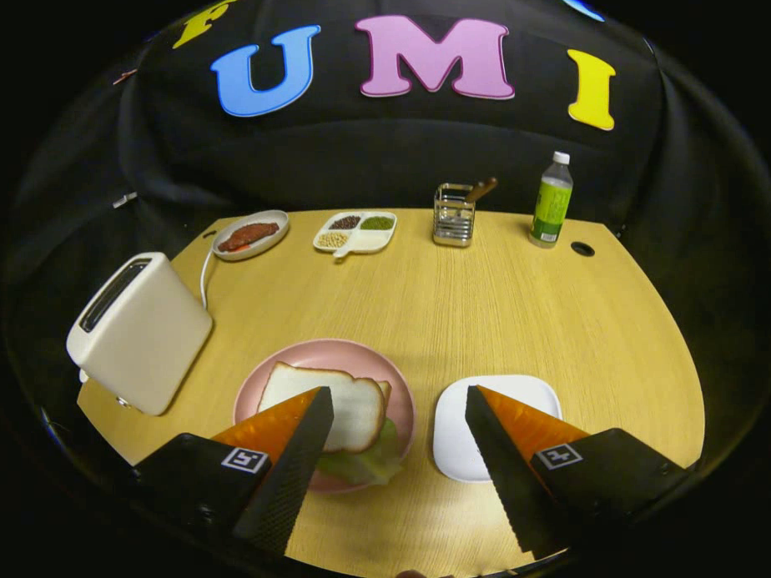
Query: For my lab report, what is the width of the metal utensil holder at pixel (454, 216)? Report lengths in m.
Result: roughly 0.074 meters
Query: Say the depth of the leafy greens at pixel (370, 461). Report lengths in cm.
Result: roughly 20.9 centimeters
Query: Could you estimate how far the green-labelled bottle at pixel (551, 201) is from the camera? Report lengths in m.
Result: roughly 0.421 meters
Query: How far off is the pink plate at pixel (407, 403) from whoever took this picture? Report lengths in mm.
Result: roughly 255 millimeters
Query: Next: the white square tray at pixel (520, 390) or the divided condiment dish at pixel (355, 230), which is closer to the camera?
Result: the white square tray
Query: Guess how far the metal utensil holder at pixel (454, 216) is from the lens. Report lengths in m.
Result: roughly 0.475 meters
